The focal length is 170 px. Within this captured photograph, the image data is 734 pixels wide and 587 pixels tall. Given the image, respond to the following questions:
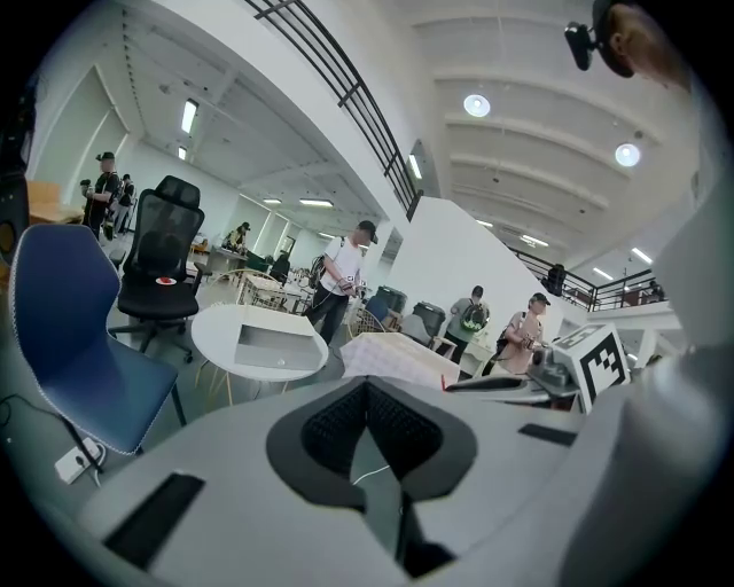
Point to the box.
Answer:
(275, 345)

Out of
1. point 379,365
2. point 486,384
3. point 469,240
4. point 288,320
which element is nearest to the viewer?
point 486,384

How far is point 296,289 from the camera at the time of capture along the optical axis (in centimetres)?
238.6

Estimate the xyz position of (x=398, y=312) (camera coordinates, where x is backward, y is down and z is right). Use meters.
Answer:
(-3.429, 0.398, 0.653)

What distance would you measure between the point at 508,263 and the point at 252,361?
4.313 m

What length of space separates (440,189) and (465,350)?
504.7cm

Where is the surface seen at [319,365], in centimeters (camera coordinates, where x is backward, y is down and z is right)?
(-50.5, 22.5, -14.4)

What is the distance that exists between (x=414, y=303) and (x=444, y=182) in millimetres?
4494

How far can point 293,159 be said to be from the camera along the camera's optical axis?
2686 mm

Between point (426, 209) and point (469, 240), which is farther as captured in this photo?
point (426, 209)

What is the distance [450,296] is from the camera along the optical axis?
3.389 metres

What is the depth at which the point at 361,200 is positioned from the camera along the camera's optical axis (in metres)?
3.511

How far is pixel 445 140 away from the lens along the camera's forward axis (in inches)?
153.55

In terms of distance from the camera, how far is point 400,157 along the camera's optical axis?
3070mm

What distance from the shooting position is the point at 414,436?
0.205 feet

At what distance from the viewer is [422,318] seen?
9.796 feet

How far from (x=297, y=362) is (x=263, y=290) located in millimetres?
1707

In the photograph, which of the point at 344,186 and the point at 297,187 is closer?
the point at 344,186
